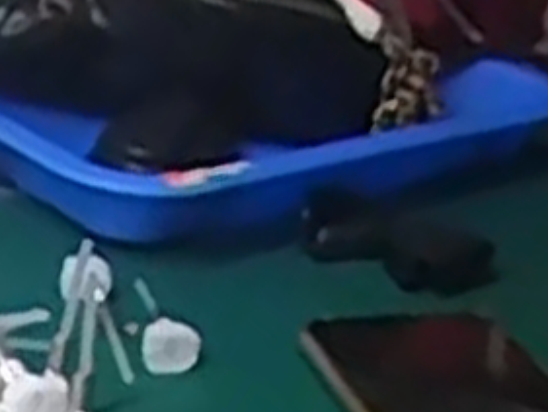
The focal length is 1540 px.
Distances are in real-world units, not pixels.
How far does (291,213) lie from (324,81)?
0.085 m

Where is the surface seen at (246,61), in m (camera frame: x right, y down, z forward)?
(-0.012, -0.061, 0.653)

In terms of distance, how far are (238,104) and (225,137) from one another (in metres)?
0.019

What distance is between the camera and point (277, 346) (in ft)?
1.783

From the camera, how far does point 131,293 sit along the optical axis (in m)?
0.563

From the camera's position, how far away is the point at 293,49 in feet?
2.159

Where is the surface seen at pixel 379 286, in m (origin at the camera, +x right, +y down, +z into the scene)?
(0.040, 0.030, 0.589)

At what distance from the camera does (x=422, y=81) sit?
2.192 feet

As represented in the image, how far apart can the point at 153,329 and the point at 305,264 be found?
0.327 ft

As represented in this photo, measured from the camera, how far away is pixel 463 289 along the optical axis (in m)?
0.600

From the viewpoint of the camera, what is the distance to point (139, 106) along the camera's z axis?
0.683m

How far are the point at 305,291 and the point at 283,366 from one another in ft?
0.201

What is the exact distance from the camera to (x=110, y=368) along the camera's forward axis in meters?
0.517

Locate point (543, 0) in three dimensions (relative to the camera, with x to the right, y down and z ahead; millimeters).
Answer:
(118, -90, 702)

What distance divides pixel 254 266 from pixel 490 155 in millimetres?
139

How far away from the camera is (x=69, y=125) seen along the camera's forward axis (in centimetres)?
68.8

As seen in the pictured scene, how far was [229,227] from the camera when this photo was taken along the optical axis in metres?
0.586
